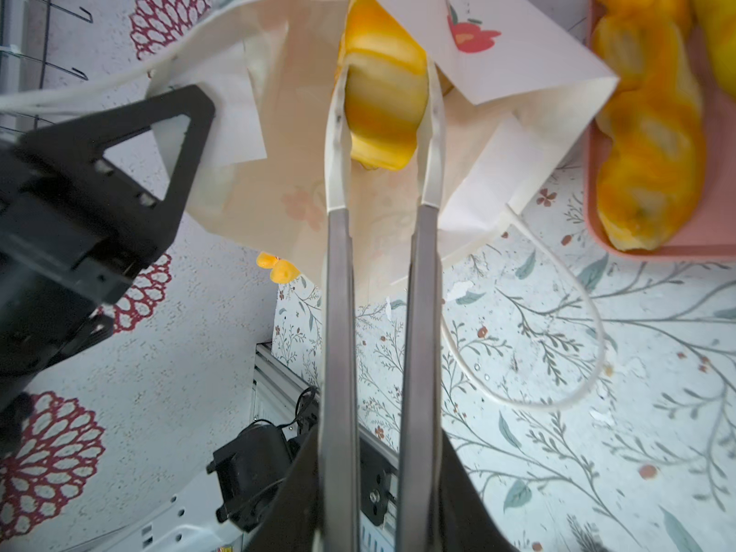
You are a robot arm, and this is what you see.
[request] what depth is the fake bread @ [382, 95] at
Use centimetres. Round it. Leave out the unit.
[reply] 12
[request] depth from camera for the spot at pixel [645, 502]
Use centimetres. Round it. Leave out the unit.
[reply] 19
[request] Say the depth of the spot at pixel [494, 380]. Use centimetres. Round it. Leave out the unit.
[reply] 27
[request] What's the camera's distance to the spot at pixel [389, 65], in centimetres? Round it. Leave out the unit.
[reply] 12
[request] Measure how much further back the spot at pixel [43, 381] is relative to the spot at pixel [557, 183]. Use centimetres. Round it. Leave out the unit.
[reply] 24
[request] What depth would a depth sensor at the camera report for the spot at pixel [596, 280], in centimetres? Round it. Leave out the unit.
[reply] 21
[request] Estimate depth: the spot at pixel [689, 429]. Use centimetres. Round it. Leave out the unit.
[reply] 18
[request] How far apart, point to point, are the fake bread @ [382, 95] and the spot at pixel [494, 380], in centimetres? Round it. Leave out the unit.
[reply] 24
